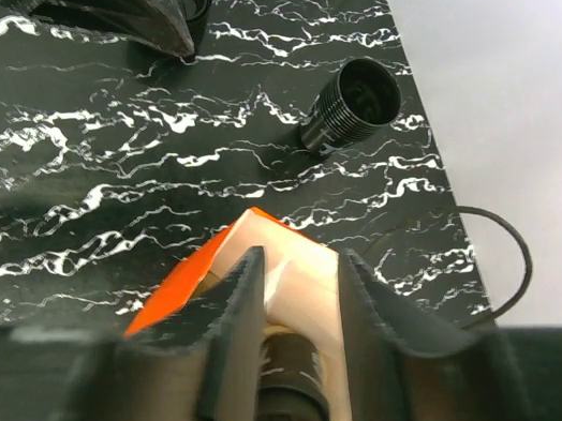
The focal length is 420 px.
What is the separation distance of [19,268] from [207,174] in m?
0.222

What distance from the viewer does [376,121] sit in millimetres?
524

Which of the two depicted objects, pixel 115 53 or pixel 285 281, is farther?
pixel 115 53

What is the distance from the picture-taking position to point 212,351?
0.217ft

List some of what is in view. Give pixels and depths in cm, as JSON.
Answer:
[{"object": "takeout coffee", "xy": [293, 390], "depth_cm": 37.5}]

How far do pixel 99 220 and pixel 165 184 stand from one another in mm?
83

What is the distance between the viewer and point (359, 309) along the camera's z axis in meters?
0.093

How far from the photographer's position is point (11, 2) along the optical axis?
0.167m

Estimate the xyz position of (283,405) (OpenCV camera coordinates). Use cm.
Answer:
(0.3, 17.1, 37.0)

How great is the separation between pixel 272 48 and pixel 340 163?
0.646 feet

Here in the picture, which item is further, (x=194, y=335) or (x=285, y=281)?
(x=285, y=281)

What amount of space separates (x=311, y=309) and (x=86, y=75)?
381 mm

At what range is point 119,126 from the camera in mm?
507

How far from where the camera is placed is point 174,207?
0.508m

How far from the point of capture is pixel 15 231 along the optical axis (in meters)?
0.443

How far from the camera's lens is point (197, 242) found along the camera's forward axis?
20.01 inches

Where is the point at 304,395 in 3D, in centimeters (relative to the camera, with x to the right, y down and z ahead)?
(2.1, 16.5, 37.6)

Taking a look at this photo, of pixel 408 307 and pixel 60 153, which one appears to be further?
pixel 60 153
